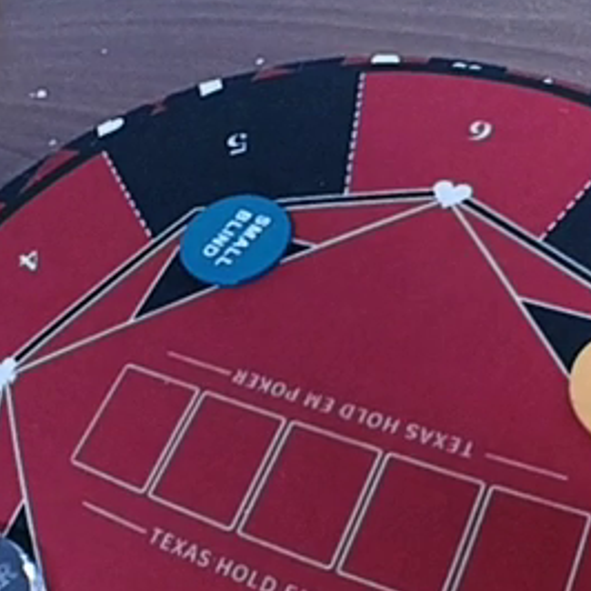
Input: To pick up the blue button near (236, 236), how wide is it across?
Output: ~1.9 inches
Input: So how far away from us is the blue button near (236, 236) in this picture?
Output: ~12.3 inches
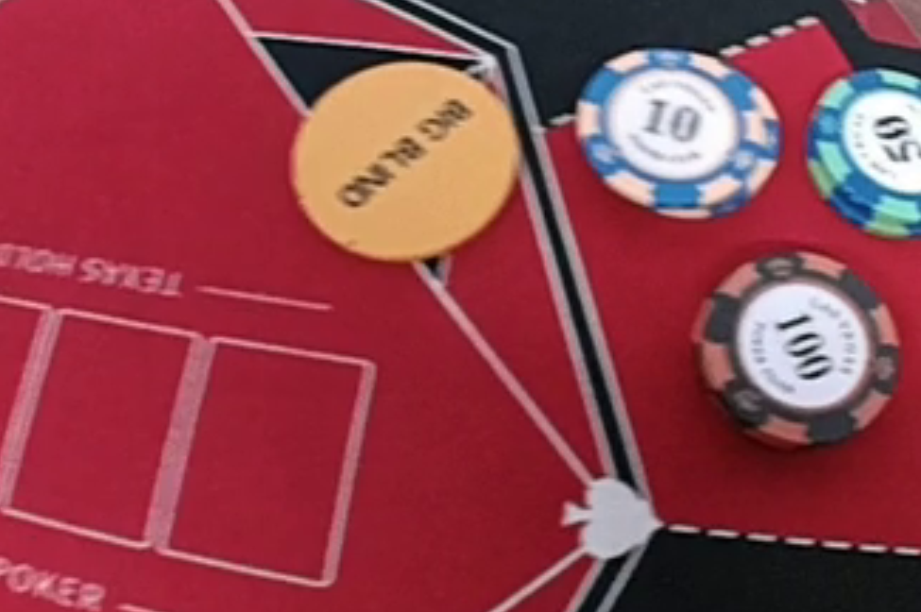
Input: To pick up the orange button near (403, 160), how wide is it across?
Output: ~1.9 inches
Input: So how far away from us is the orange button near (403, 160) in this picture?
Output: ~8.0 inches
